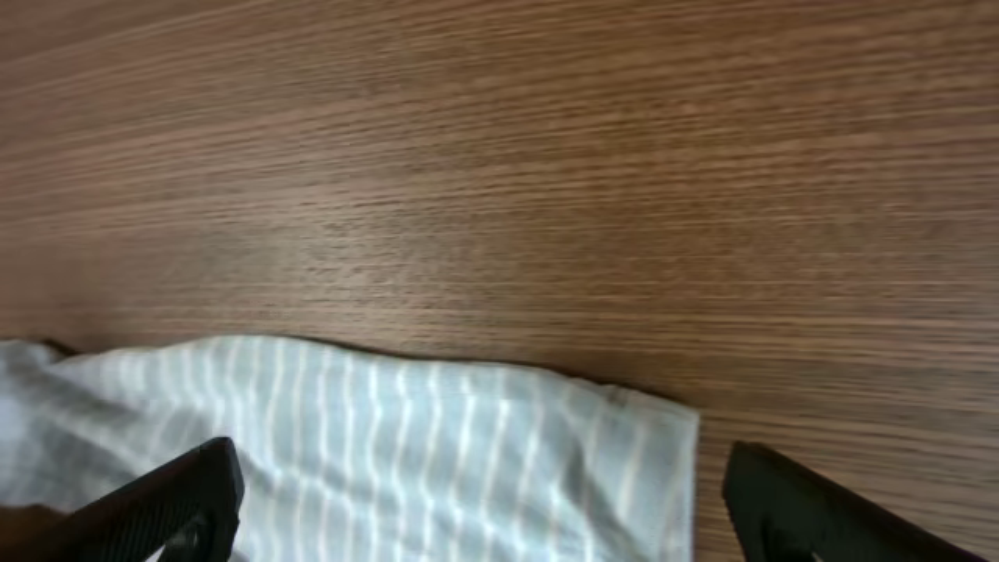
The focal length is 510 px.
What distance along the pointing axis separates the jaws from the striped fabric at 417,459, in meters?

0.050 m ahead.

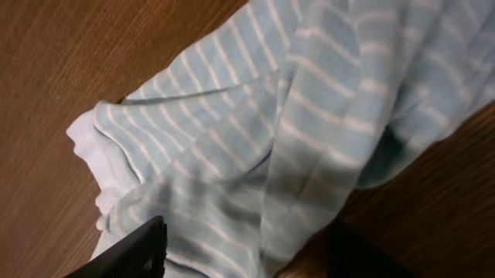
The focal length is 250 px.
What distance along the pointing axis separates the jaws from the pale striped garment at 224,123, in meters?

0.033 m ahead.

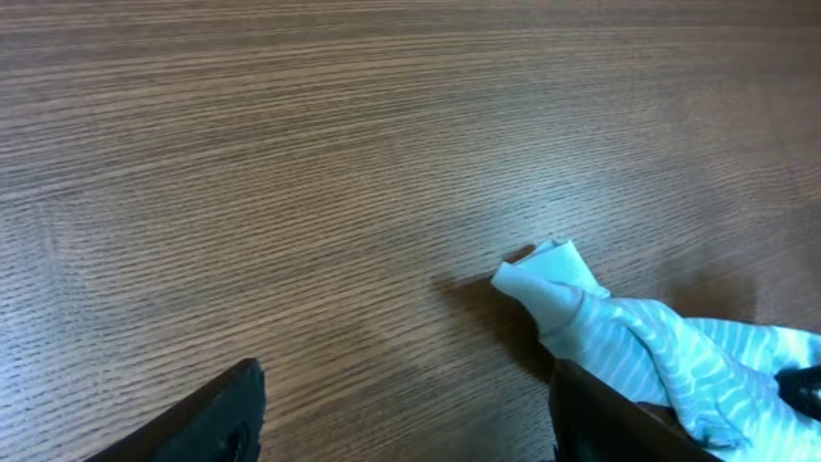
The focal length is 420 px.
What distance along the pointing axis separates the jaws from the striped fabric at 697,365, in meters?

0.062 m ahead.

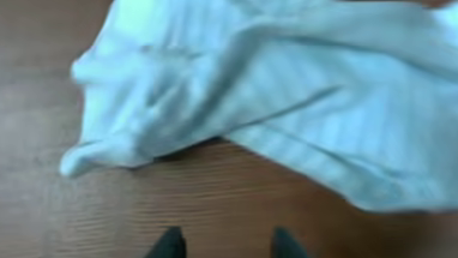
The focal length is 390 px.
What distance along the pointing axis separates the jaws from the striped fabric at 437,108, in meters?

0.094 m ahead.

